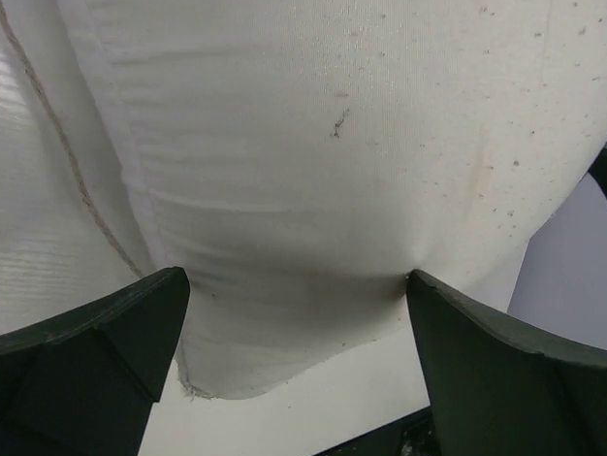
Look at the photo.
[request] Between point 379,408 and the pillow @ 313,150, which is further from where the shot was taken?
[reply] Point 379,408.
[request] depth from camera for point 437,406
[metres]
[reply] 0.11 metres.
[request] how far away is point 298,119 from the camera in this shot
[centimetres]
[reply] 11 centimetres.
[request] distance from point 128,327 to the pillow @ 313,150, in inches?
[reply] 3 inches.
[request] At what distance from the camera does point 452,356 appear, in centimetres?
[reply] 10 centimetres.
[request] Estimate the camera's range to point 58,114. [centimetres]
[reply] 18 centimetres.
